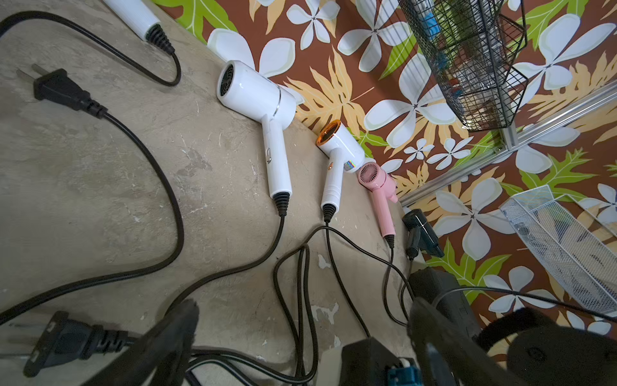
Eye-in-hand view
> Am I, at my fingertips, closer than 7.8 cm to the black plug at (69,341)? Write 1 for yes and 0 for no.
0
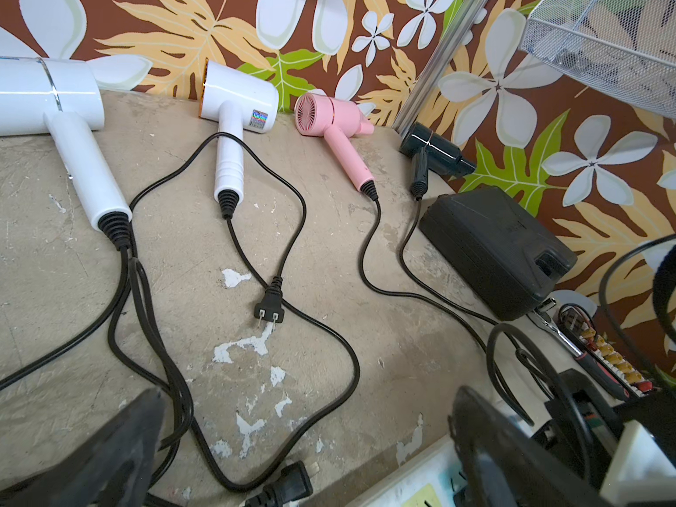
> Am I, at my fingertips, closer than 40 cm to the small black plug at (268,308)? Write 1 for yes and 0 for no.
1
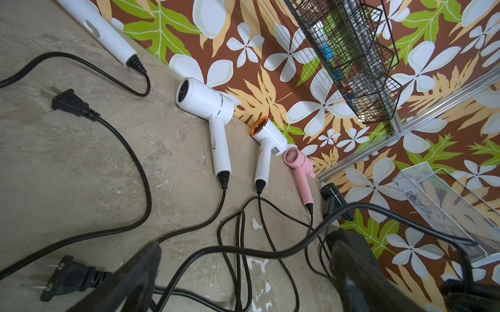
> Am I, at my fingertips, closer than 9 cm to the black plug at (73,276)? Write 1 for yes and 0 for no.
0
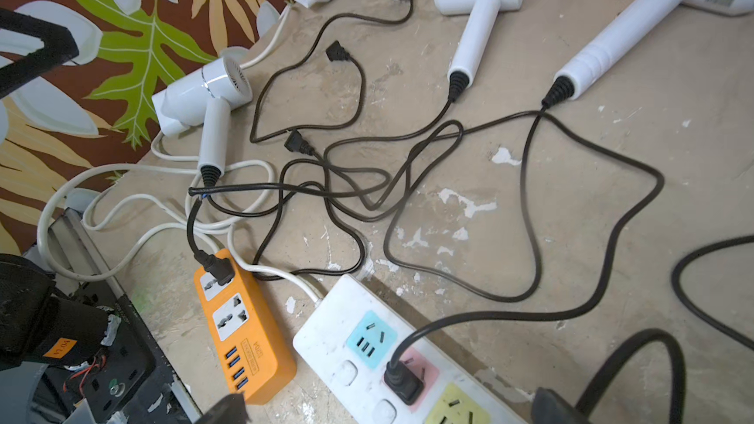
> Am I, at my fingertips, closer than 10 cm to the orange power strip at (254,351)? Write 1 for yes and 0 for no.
0
